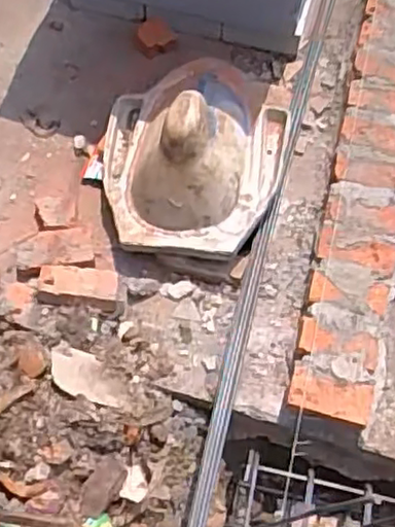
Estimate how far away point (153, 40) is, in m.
1.67
